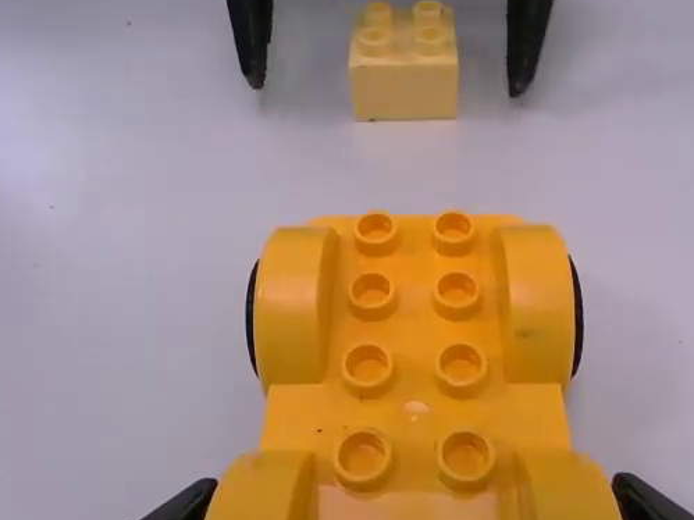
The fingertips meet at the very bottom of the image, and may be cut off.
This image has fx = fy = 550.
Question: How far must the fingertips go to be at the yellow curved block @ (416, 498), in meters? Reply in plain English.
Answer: Straight-line range from the fingertips to the yellow curved block @ (416, 498): 0.016 meters.

